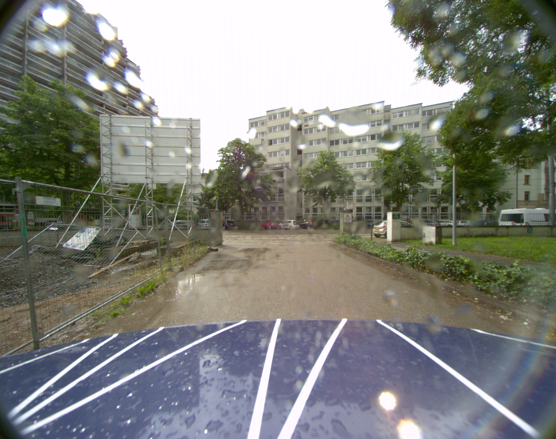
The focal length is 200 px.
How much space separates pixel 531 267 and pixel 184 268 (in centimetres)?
1000

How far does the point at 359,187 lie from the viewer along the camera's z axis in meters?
41.5

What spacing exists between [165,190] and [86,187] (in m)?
16.9

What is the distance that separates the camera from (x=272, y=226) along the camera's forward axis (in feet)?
97.9

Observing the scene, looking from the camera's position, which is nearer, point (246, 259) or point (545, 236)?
point (246, 259)

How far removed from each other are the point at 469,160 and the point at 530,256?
13.0ft

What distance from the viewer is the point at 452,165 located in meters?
6.05

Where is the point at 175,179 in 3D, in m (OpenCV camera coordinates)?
(-5.48, -2.23, 10.29)

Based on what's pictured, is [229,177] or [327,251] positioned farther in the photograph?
[229,177]

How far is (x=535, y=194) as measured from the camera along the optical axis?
4175 centimetres

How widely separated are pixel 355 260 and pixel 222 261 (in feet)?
16.3

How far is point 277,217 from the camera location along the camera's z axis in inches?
1550

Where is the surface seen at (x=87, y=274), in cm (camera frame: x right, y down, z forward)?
(-578, 159, 589)

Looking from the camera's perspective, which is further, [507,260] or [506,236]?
[506,236]

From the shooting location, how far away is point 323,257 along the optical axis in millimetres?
7970

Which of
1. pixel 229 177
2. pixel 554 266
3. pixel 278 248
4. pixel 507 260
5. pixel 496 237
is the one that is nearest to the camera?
pixel 554 266

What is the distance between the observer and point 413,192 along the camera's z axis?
33.3 meters

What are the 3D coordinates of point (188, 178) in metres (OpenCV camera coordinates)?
(-4.81, -2.29, 10.34)

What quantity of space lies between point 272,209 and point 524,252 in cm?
3991

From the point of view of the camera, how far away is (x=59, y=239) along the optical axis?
10.2 meters

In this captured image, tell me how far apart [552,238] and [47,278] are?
23.9 meters

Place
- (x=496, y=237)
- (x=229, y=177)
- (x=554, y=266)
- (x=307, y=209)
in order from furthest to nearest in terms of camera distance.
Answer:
(x=307, y=209) > (x=229, y=177) > (x=496, y=237) > (x=554, y=266)

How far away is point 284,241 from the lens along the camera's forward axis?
1541 cm
